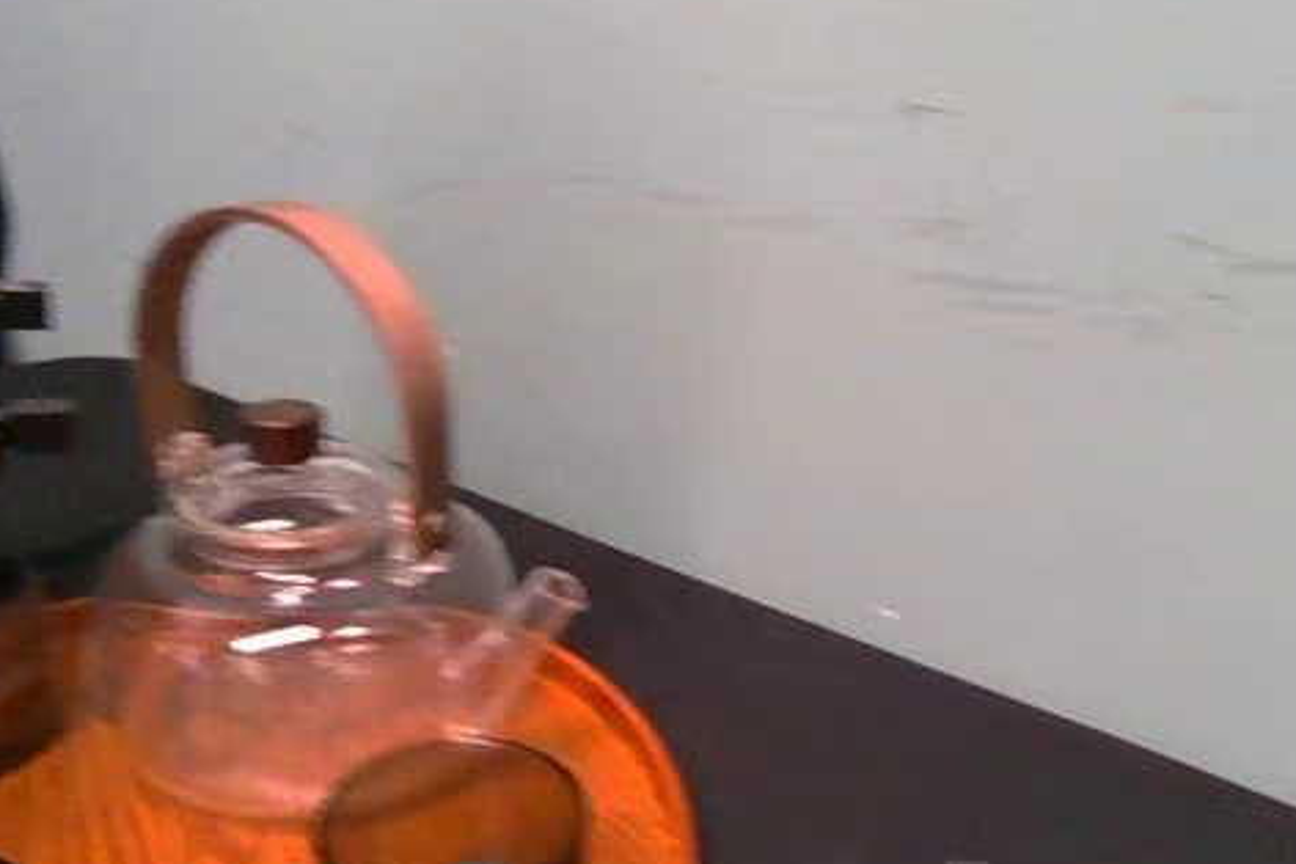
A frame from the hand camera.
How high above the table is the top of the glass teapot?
It reaches 6.3 inches.
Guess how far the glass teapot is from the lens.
About 13.0 inches.
